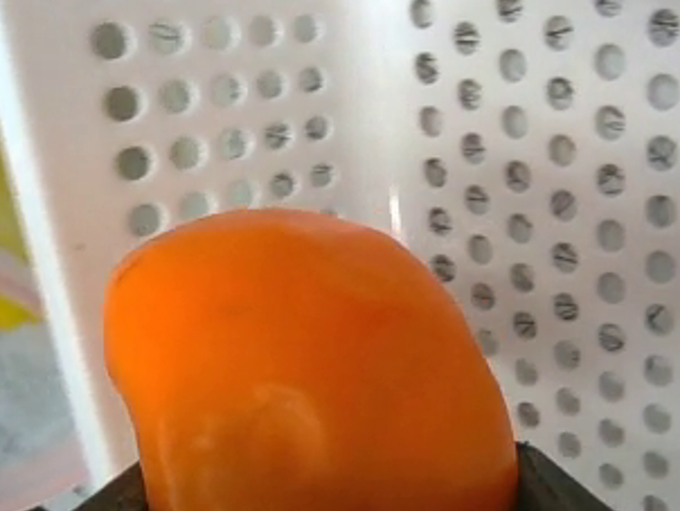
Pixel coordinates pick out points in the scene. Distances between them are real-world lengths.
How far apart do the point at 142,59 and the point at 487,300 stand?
9.8 cm

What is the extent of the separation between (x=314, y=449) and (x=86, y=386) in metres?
0.088

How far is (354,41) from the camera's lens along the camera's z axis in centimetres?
20.8

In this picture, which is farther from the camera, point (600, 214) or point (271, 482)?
point (600, 214)

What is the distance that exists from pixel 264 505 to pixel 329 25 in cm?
13.1

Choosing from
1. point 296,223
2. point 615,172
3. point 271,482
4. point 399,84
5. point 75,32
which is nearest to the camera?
point 271,482

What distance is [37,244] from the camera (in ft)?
0.558

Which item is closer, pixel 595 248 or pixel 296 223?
pixel 296 223

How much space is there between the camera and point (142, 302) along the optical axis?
120 millimetres

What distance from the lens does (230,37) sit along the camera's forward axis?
0.190 meters

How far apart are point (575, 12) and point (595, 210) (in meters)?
0.040

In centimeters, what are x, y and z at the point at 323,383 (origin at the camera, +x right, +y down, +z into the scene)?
(-0.2, 1.6, 10.8)

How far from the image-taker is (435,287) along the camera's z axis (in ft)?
0.422

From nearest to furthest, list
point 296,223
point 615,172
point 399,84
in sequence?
1. point 296,223
2. point 615,172
3. point 399,84

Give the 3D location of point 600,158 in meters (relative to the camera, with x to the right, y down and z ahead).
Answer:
(0.054, -0.020, 0.185)

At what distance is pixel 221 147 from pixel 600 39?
80mm

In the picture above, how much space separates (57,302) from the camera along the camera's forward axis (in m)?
0.173

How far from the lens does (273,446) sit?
10.4cm

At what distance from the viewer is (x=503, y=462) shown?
12.0 centimetres

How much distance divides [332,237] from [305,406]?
1.16 inches

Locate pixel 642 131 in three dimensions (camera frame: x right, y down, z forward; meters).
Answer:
(0.060, -0.024, 0.177)

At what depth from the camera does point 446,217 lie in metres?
0.217

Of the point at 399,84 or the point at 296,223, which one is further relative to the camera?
the point at 399,84
